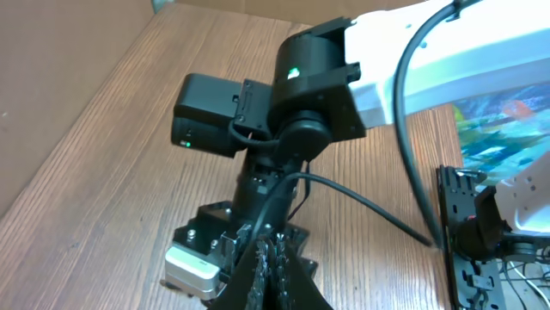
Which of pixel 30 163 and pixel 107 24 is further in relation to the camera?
pixel 107 24

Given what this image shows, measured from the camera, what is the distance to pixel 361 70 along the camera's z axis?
0.540 ft

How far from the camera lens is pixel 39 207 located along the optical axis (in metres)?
0.475

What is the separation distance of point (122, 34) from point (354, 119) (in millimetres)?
694

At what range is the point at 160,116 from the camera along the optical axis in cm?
59.0

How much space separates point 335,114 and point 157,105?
20.59 inches

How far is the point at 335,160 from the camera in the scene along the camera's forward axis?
55.5 centimetres

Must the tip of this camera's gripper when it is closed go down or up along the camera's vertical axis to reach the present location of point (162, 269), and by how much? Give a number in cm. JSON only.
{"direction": "down", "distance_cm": 14.4}

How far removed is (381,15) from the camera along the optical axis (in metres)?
0.178

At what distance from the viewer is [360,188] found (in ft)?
1.728

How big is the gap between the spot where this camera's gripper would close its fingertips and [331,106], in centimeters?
11.3

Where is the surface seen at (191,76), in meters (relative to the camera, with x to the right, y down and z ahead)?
(-0.071, -0.066, 0.234)

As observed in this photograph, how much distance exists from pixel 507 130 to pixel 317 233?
939 mm

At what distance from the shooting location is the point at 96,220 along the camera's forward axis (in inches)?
18.42

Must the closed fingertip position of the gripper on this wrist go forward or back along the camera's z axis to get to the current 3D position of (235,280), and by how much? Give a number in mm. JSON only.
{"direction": "back", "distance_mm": 29}

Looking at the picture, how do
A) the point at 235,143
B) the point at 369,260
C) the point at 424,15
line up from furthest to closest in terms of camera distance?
the point at 369,260 → the point at 235,143 → the point at 424,15

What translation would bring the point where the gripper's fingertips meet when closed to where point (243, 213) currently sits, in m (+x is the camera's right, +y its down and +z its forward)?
(-0.027, 0.016, 0.148)

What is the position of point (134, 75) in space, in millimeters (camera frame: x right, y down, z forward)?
(-331, -187, 651)

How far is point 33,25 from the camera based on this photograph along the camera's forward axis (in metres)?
0.461

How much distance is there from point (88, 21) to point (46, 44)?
0.112m

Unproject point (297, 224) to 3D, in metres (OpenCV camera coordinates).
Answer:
(0.038, 0.119, 0.483)

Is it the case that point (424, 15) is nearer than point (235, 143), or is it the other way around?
point (424, 15)

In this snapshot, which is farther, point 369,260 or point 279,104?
point 369,260

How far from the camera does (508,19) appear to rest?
0.139 metres

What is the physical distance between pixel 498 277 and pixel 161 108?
0.682m

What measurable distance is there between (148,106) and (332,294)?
0.515 meters

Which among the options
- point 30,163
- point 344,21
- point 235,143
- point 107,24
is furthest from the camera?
point 107,24
